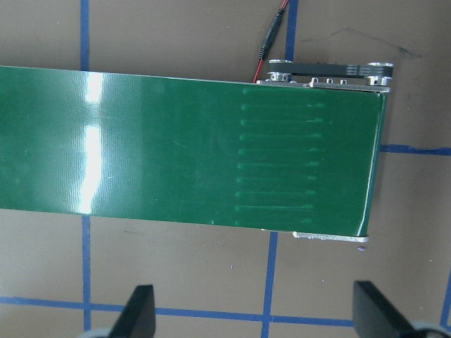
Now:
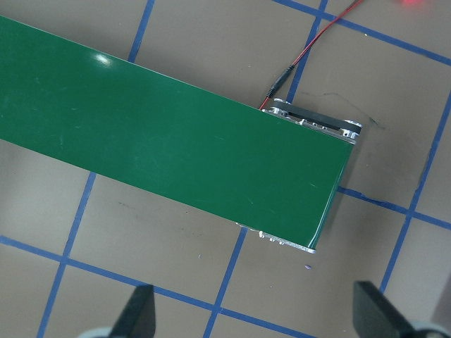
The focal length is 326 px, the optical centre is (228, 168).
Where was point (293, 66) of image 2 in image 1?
[283, 10]
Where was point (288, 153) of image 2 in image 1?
[304, 128]
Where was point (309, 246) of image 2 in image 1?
[358, 235]
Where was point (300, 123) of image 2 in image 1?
[310, 85]
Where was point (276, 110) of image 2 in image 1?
[275, 75]
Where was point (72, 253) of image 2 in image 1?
[92, 297]
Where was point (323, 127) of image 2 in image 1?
[342, 81]
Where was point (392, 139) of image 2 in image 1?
[434, 67]
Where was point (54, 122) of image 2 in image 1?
[14, 169]
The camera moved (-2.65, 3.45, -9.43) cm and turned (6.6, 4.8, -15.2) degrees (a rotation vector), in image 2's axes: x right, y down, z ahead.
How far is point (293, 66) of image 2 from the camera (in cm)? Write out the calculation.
Match in image 1: (283, 10)
Lens distortion: small
Without the rotation = (283, 10) rotated by (-6.6, -4.8, 15.2) degrees = (286, 71)
Shift in x = 286 - 293 = -7 px, too small to triangulate
Estimated depth ≈ 48.6 cm
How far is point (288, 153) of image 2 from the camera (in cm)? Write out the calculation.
Match in image 1: (304, 128)
Lens distortion: small
Without the rotation = (304, 128) rotated by (-6.6, -4.8, 15.2) degrees = (278, 183)
Shift in y = 183 - 153 = 30 px
Pixels from centre = 183 - 168 = 15 px
Depth = (focal length · move down - pixels from centre · move ahead) / shift = (326 · 3.45 - 15 · (-9.43)) / 30 = (1124.7 - (-141.45)) / 30 = 1266.15 / 30 = 42.2 cm
